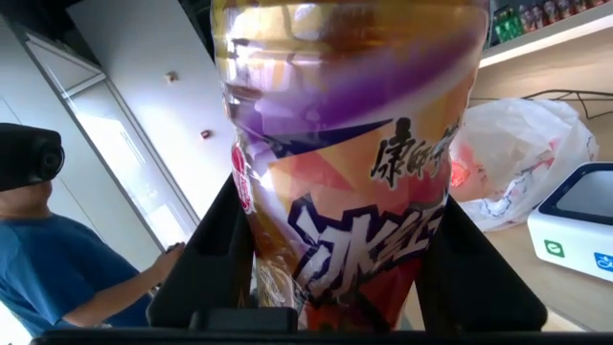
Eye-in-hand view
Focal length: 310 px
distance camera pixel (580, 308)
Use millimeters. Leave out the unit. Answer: 278
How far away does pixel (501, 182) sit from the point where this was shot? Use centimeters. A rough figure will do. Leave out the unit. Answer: 54
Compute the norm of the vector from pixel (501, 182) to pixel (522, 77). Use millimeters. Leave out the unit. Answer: 423
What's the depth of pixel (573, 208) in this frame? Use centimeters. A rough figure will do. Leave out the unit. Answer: 31
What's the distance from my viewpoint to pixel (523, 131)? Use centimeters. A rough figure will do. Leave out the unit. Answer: 55
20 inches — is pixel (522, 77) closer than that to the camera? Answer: Nope
